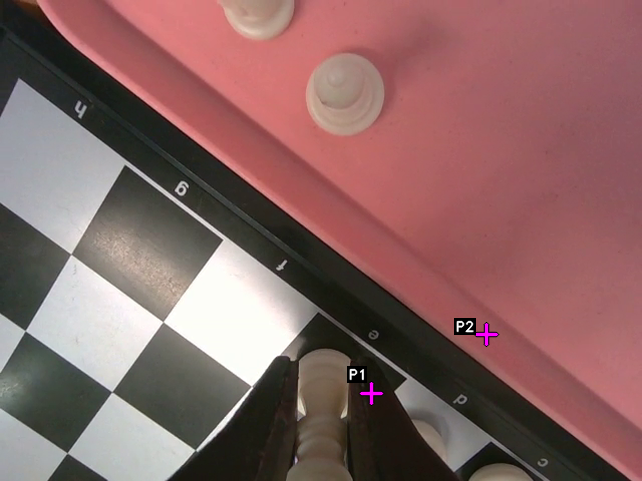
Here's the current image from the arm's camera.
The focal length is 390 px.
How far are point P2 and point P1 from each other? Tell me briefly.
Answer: The distance is about 5.4 cm.
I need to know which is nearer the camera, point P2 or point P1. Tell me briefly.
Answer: The closer one is point P1.
